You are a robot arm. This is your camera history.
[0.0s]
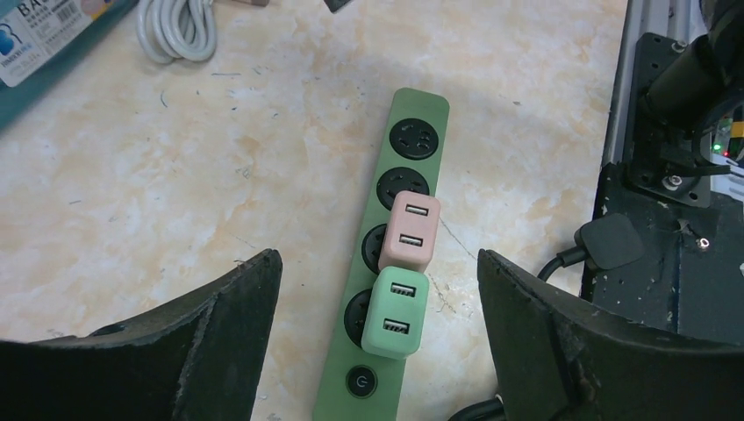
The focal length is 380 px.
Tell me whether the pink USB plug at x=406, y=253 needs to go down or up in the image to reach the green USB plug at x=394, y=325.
down
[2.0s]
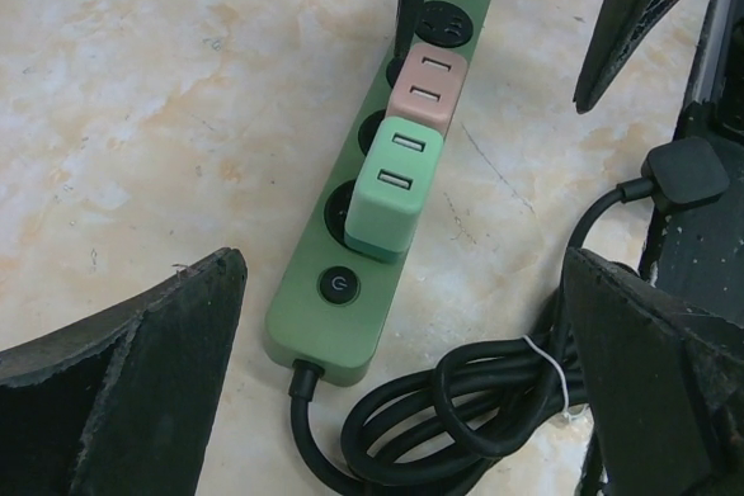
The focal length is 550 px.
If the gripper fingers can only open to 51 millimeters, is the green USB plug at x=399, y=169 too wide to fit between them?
no
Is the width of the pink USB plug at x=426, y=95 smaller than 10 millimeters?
no
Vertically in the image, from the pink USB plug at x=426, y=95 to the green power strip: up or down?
down
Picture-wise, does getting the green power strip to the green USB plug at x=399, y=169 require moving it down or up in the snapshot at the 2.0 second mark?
up
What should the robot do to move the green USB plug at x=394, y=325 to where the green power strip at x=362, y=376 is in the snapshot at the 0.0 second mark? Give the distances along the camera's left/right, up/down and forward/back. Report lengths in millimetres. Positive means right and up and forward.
-16, -38, 30
